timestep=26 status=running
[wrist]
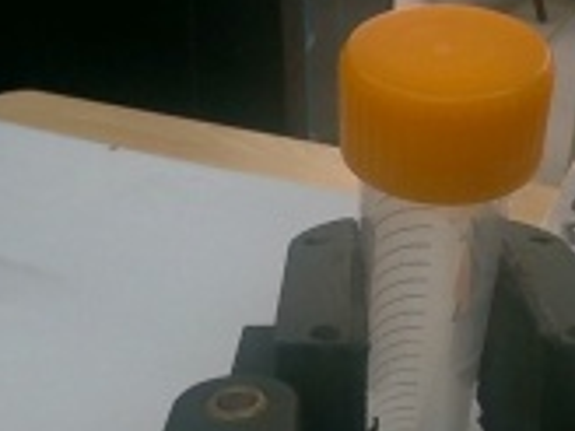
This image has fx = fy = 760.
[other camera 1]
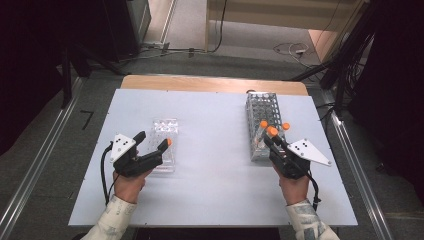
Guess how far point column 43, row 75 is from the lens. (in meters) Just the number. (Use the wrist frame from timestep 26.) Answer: 1.361
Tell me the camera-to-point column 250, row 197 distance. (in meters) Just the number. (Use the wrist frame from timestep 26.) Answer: 0.466
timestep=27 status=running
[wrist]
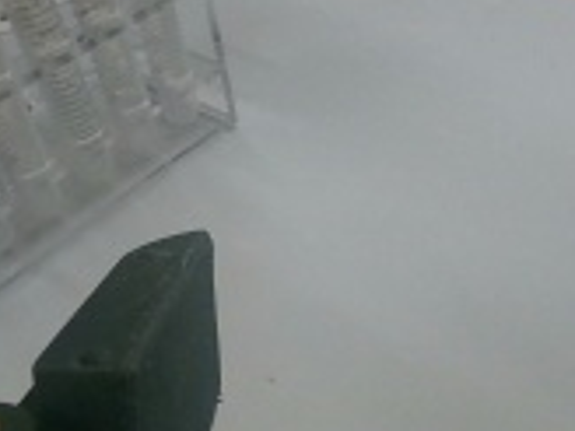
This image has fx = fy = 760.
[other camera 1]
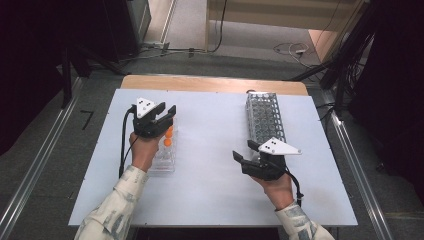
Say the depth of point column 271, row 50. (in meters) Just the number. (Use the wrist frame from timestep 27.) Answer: 0.398
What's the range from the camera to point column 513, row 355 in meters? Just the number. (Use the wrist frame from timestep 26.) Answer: 0.080
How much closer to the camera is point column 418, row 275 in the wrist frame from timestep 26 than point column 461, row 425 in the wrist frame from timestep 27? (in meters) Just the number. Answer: 0.147
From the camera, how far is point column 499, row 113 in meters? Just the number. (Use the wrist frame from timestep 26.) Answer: 0.060
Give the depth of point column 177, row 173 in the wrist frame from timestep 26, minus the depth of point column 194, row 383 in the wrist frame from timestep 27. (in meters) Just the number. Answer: 0.409
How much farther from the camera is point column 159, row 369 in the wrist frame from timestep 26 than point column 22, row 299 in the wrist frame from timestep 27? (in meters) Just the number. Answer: 0.047
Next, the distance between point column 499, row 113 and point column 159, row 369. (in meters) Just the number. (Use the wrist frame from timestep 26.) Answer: 0.290
